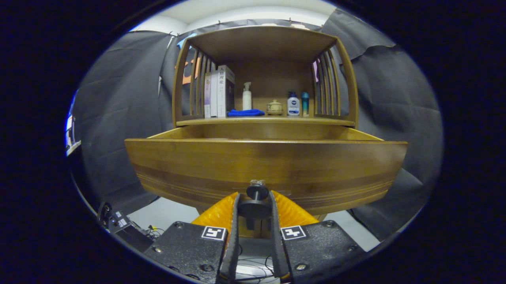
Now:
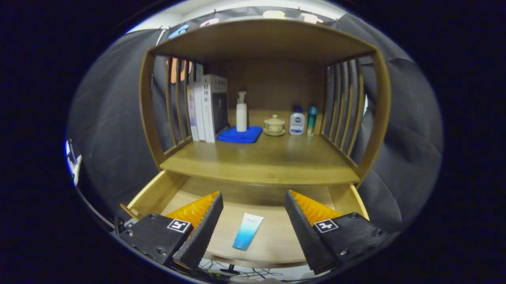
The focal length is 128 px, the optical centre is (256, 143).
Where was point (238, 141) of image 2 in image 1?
[246, 114]
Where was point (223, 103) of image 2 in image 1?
[231, 91]
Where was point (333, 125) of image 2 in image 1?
[322, 102]
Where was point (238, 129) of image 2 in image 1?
[244, 109]
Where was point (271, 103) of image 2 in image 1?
[270, 92]
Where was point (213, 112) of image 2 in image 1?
[226, 92]
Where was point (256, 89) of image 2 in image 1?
[258, 82]
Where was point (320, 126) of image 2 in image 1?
[313, 109]
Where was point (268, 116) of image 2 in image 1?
[269, 101]
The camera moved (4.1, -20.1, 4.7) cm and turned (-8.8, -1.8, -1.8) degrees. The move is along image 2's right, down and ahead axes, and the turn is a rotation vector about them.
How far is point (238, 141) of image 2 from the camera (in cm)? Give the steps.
Same point in image 1: (246, 114)
Lens distortion: too large to triangulate
Estimated depth: about 43.0 cm
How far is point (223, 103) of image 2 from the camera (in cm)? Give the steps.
Same point in image 1: (231, 91)
Lens distortion: too large to triangulate
Estimated depth: about 47.4 cm
